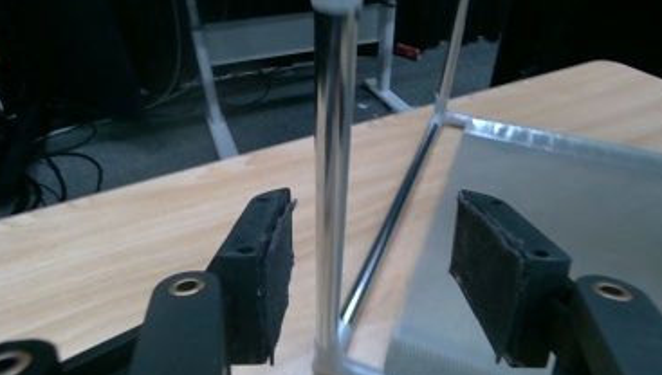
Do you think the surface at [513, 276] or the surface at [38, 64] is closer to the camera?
The surface at [513, 276]
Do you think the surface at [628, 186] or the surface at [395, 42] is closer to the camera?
The surface at [628, 186]
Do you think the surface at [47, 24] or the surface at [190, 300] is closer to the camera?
The surface at [190, 300]
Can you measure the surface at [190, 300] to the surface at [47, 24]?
61 inches
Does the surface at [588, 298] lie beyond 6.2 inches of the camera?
No
